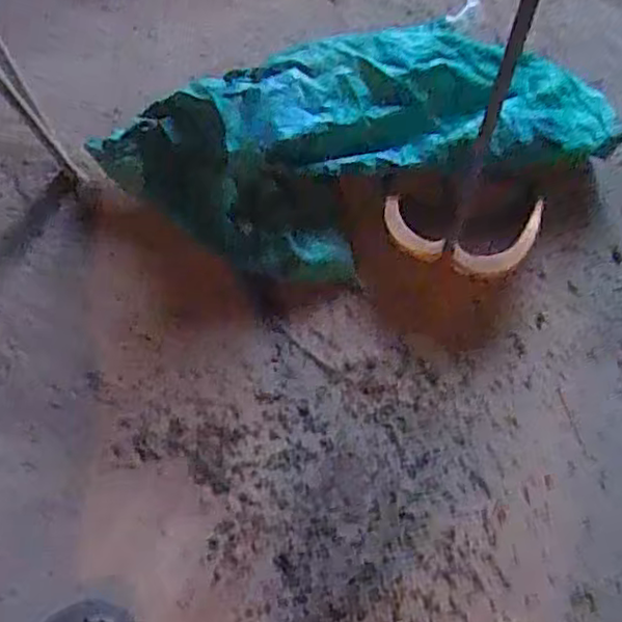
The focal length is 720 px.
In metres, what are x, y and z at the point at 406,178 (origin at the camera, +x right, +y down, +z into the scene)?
(0.147, -0.205, 1.117)

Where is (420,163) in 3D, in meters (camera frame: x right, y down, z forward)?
(0.171, -0.232, 1.136)

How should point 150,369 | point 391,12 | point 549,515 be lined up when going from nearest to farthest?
point 549,515 → point 150,369 → point 391,12

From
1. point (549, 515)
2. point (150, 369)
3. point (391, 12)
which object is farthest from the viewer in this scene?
point (391, 12)

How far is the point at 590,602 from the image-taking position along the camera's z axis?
3.266 ft

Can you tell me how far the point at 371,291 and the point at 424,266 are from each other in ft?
0.306

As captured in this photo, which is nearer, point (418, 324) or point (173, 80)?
point (418, 324)

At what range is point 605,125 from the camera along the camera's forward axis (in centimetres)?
114.9

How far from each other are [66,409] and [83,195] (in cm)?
38.0

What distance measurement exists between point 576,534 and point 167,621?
0.598 meters

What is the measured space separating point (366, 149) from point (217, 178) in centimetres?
24.2

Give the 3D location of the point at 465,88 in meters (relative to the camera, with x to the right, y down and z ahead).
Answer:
(0.243, -0.350, 1.140)

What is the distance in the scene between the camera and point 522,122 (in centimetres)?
116.2

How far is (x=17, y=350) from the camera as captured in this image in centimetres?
119.0

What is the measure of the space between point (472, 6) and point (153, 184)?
25.78 inches

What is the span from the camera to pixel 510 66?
0.775 meters

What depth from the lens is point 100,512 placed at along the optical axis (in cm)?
108.4

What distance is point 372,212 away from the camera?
1144mm

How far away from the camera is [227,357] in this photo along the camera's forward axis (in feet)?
3.825

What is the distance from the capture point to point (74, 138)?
129.1 centimetres

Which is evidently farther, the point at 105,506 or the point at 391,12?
the point at 391,12

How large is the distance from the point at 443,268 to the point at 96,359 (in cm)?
58.5

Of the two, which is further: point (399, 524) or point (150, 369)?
point (150, 369)
